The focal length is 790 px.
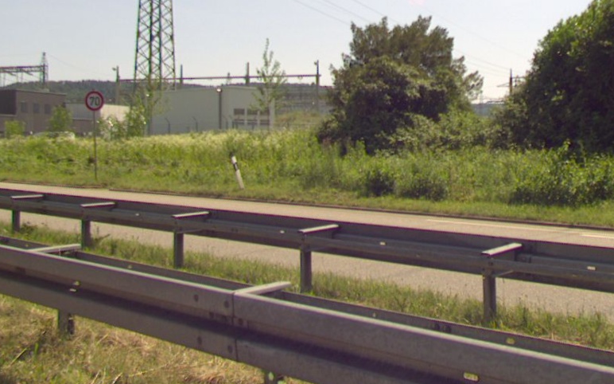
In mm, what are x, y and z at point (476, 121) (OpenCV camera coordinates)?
(6284, -2534, 28791)

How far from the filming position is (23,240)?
35.5 feet

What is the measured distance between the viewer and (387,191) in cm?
2069

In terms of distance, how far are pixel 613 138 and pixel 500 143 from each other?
368 centimetres

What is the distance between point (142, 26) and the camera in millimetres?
66314

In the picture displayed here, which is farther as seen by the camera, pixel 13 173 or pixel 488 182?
pixel 13 173

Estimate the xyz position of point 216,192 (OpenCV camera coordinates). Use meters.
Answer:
(-2.67, -0.03, 24.06)

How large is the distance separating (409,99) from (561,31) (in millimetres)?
6179

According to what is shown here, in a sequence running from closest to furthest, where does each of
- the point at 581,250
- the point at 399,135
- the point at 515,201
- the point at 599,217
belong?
the point at 581,250 < the point at 599,217 < the point at 515,201 < the point at 399,135

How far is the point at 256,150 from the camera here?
106 feet

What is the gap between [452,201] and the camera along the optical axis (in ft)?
62.9

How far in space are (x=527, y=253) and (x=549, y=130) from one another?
594 inches

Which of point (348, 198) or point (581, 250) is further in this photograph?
point (348, 198)

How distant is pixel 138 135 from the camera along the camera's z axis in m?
41.7

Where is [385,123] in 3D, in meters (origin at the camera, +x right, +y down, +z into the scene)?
(3.05, -2.55, 30.25)

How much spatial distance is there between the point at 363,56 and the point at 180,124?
590 inches

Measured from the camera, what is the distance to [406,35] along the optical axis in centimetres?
3462

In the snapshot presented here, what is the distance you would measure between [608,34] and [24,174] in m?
24.3

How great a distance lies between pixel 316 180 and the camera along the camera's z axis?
75.2 ft

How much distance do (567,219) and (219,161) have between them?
48.4ft

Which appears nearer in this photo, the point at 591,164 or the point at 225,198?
the point at 591,164

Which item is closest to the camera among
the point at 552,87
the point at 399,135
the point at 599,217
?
the point at 599,217

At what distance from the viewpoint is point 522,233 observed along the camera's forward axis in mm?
14689
